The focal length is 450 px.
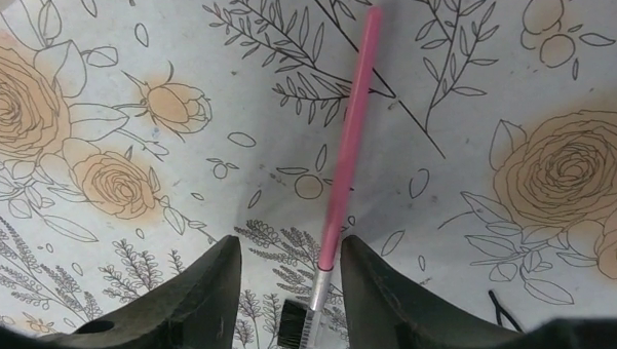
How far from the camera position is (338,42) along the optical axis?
0.116m

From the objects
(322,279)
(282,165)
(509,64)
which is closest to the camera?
(509,64)

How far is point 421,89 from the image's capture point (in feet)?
0.396

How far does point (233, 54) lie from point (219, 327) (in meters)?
0.070

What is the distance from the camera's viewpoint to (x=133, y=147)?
138 mm

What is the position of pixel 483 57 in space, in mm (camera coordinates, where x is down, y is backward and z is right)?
(-29, -115, 44)

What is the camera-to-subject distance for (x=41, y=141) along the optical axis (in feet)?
0.458

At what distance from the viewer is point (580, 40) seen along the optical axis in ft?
0.363

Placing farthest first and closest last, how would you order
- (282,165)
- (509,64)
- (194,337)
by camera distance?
1. (282,165)
2. (509,64)
3. (194,337)

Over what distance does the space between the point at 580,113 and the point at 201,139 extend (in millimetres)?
106

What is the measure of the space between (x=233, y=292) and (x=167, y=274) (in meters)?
0.053

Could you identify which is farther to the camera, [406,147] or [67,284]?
[67,284]

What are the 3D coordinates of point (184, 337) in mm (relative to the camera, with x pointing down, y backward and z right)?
(27, -71, -20)

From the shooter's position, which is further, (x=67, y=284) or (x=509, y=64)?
(x=67, y=284)

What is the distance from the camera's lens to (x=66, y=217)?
156 mm

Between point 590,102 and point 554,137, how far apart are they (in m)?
0.012

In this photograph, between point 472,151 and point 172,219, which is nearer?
point 472,151

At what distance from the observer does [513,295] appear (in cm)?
15.7

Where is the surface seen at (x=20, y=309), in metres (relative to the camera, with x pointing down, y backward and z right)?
(0.059, -0.187, -0.127)

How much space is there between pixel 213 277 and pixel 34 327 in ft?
0.482

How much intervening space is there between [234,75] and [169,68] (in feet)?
0.060

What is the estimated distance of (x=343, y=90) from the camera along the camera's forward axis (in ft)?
0.403

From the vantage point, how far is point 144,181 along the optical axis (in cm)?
14.5
